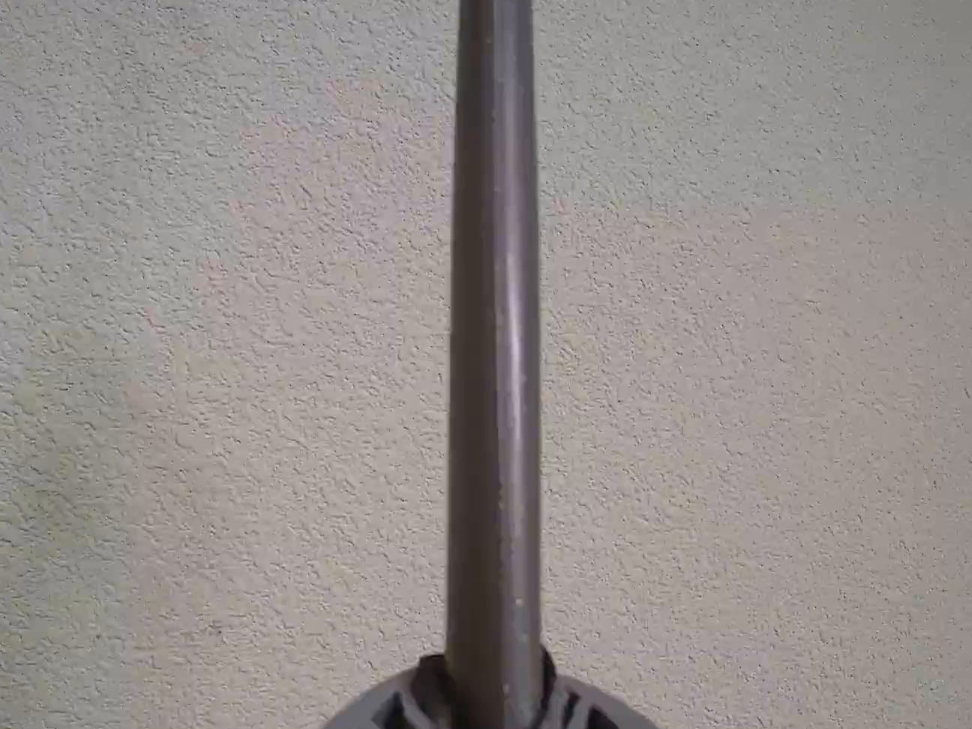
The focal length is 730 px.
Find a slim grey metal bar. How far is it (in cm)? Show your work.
Position in the image: (490, 262)
Edge pixels: (451, 264), (538, 264)
Apparent span = 538 - 451 = 87 px
Actual span ≈ 1.4 cm
Distance = focal length × actual span / apparent span = 730 × 1.4 / 87 = 11.7 cm
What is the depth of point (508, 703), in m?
0.105
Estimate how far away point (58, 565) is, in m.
0.259
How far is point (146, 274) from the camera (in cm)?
26.8
